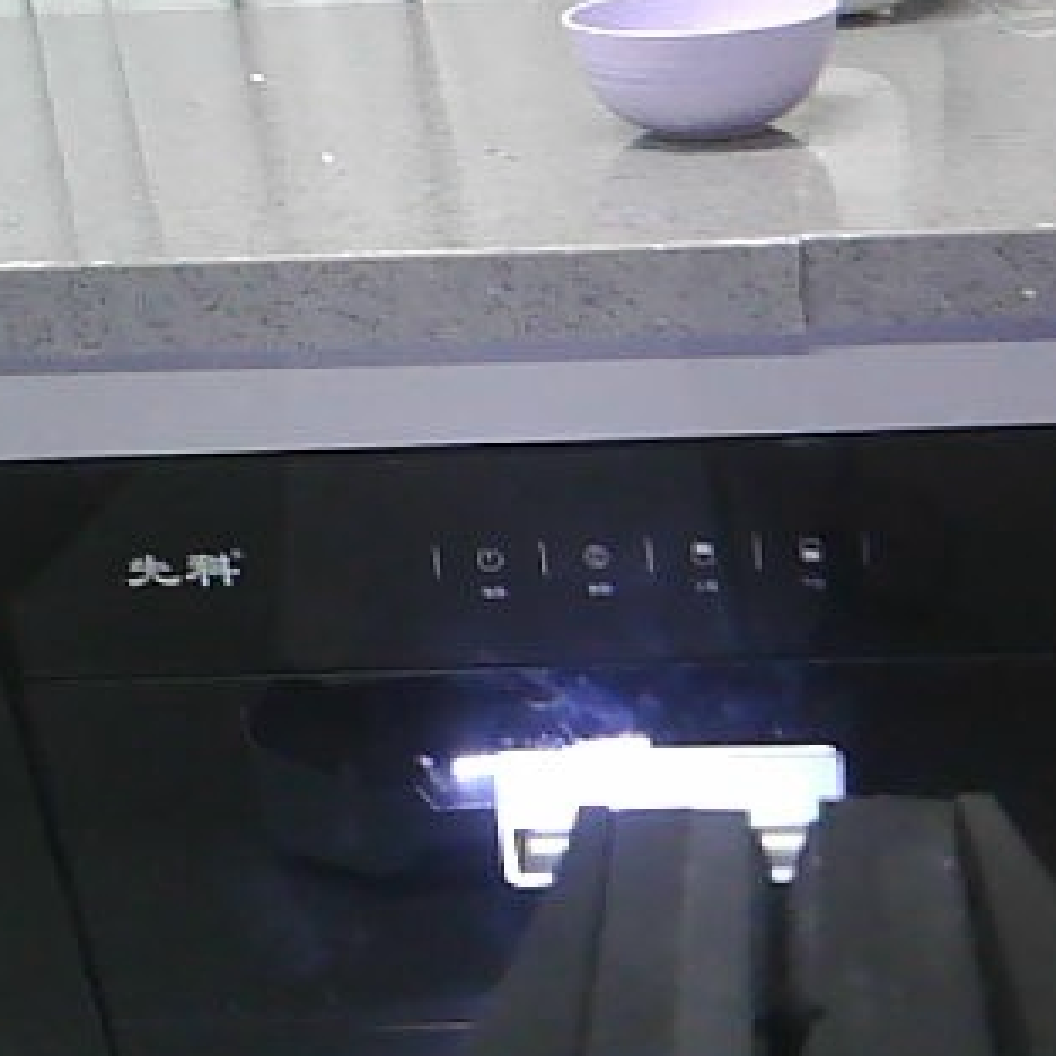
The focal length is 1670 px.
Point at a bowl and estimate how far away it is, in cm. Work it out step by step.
Position in the image: (695, 66)
Endpoints: (580, 62), (824, 62)
Size in pixels = 824 − 580 = 244 px
Actual size ≈ 11.5 cm
Depth = focal length × actual size ÷ size in pixels = 1670 × 11.5 ÷ 244 = 78.7 cm
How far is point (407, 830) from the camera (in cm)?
80.2
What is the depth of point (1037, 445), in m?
0.711
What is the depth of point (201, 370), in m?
0.703
